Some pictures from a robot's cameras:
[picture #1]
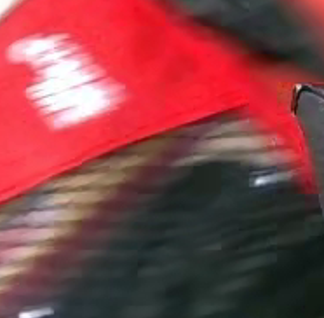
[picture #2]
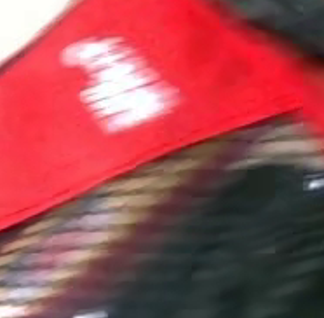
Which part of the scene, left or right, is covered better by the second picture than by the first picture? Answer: Left.
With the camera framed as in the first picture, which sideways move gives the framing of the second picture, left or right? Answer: Left.
